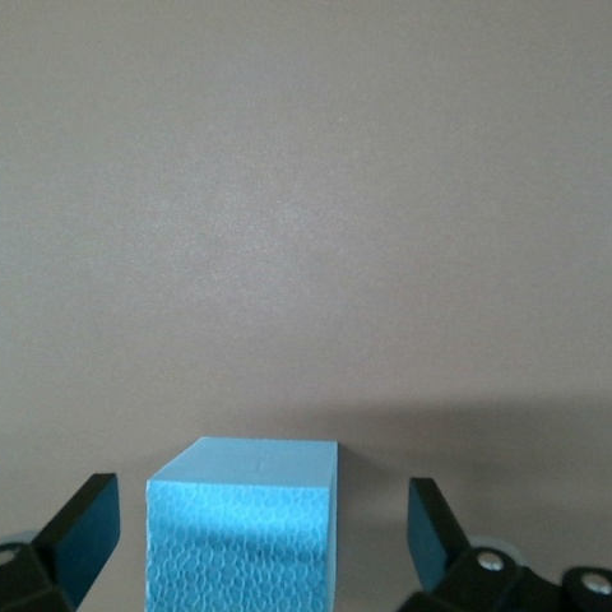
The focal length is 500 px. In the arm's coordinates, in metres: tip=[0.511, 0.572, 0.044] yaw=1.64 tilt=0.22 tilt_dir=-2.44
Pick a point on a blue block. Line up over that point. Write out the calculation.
Blue block: pixel (241, 510)
Spot straight below the gripper: (267, 487)
Gap right in the picture: about -0.004 m
Gap up in the picture: about -0.001 m
Picture right, in the arm's axes = (cos(yaw), sin(yaw)) = (cos(1.64), sin(1.64)) = (-0.069, 0.998)
Picture up, in the arm's axes = (-sin(yaw), cos(yaw)) = (-0.998, -0.069)
Move = gap right * picture right + gap up * picture up = -0.004 * (-0.069, 0.998) + (-0.001) * (-0.998, -0.069) = (0.001, -0.004) m
Target = tip + move = (0.511, 0.572) + (0.001, -0.004) = (0.512, 0.568) m
Distance to move = sqrt(0.001^2 + (-0.004)^2) = 0.004 m
Lined up to begin with (within 0.02 m)? 0.004 < 0.02, so yes
